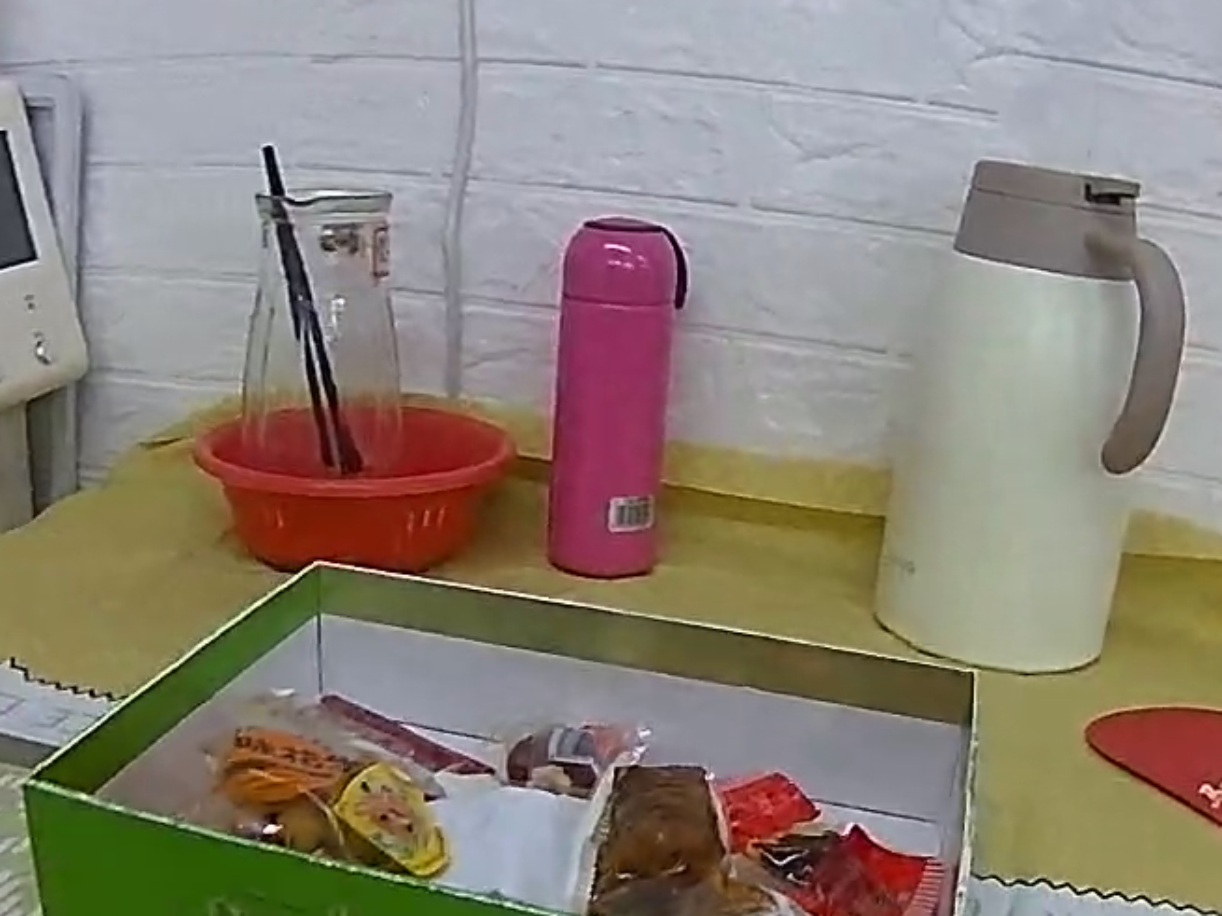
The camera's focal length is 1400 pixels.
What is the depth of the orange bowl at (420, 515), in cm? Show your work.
Physical size ≈ 15.0 cm
Opposite edges: (230, 505), (497, 478)
Apparent size = sqrt((497 - 230)^2 + (505 - 478)^2) = 268 px
Depth = focal length * physical size / apparent size = 1400 * 15.0 / 268 = 78.4 cm
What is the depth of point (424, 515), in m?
0.74
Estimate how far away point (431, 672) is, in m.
0.58
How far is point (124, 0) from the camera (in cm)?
83.4
